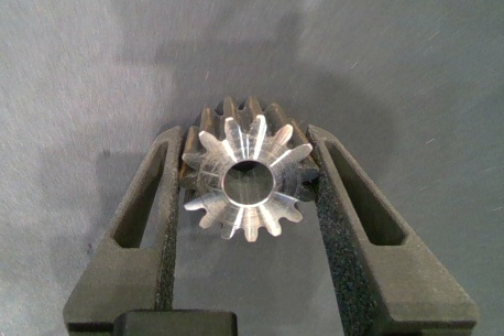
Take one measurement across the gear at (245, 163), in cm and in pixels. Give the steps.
Actual span ~ 3.3 cm
Edge pixels: (236, 231), (251, 124)
Apparent span = sqrt((251 - 236)**2 + (231 - 124)**2) = 108 px
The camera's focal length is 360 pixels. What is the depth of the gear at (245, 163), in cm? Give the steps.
Depth = focal length * actual span / apparent span = 360 * 3.3 / 108 = 11.0 cm
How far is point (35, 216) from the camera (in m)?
0.145
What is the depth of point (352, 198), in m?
0.095
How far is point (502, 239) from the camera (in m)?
0.145
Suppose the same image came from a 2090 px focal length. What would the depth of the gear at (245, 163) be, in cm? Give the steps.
Depth = focal length * actual span / apparent span = 2090 * 3.3 / 108 = 63.9 cm
